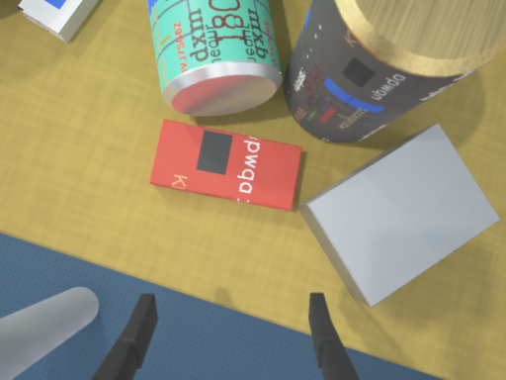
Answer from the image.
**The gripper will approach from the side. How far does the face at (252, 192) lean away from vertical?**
90°

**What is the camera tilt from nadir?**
7°

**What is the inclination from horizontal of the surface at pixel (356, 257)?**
0°

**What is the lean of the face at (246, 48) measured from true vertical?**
68°

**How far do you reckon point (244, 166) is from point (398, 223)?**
9.4 cm

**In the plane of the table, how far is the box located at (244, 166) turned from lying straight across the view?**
11°

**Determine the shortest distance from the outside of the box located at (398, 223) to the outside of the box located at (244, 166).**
0.4 cm

